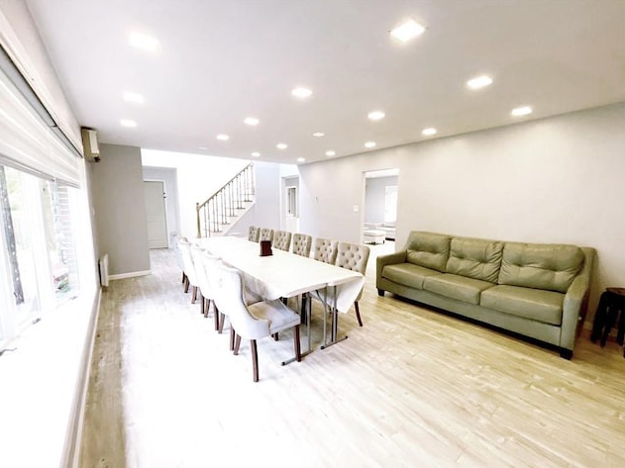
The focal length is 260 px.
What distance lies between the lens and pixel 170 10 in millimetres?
1398

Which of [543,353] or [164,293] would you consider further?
[164,293]

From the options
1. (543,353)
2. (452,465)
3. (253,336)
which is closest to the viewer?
(452,465)

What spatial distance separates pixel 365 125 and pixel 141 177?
4.26 m

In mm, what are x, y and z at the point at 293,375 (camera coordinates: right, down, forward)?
(-162, 1211, 2219)

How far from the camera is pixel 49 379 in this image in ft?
4.84

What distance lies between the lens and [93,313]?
2.91 metres

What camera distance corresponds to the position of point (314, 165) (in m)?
6.78

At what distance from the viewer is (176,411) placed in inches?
72.1

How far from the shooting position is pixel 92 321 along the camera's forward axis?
2.76m

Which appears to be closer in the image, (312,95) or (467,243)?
(312,95)

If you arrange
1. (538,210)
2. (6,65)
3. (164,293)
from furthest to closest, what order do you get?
(164,293) → (538,210) → (6,65)

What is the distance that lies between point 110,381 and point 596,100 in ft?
17.2

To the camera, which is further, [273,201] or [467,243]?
[273,201]

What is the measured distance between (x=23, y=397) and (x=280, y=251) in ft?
9.20

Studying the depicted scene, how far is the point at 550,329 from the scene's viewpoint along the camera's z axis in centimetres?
250

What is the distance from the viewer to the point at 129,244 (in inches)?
198

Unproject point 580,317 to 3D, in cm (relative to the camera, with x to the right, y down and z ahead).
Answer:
(282, 87, 271)

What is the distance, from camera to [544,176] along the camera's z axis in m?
3.23

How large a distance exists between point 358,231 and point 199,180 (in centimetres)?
503

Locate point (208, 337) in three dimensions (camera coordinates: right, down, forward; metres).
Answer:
(-1.13, 1.13, 2.83)

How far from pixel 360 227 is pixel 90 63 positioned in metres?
4.80

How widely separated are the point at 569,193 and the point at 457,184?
4.25 feet
